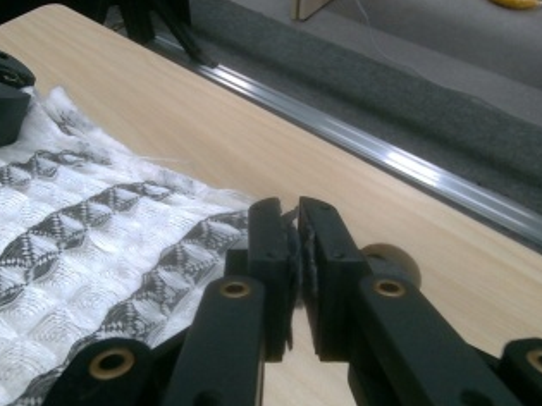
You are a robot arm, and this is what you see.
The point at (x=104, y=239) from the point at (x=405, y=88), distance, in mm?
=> 1449 mm
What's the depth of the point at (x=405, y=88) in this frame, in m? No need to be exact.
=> 1.38 m
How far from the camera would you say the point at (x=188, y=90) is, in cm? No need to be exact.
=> 40 cm
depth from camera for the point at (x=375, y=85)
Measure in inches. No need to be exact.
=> 55 in
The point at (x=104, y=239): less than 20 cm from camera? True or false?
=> true
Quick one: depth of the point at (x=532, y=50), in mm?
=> 1527 mm
